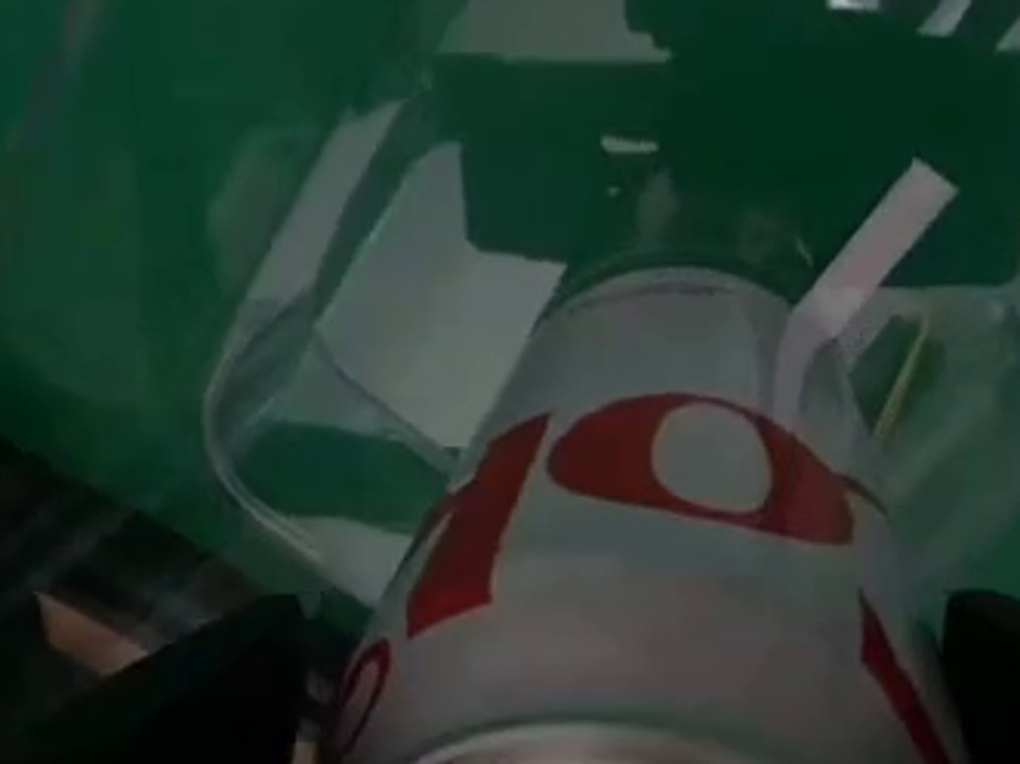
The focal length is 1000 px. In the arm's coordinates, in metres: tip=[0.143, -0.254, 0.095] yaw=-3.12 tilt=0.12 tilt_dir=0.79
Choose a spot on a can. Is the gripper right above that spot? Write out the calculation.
Can: pixel (636, 685)
Going straight down, the gripper lands at: (617, 641)
Offset right in the image ≈ 0.001 m
Offset up in the image ≈ 0.015 m (measured in the arm's xy plane; from this camera angle, the point appears below the landing spot)
Image right, in the arm's axes = (cos(yaw), sin(yaw)) = (cos(-3.12), sin(-3.12)) = (-1.000, -0.022)
Image up, in the arm's axes = (-sin(yaw), cos(yaw)) = (0.022, -1.000)
Move = offset right · image right + offset up · image up = 0.001 · (-1.000, -0.022) + 0.015 · (0.022, -1.000) = (-0.001, -0.015) m
Goal = tip + move = (0.143, -0.254) + (-0.001, -0.015) = (0.142, -0.269) m
Length of the move = √((-0.001)² + (-0.015)²) = 0.015 m
Lined up (within 0.02 m)? 0.015 < 0.02, so yes
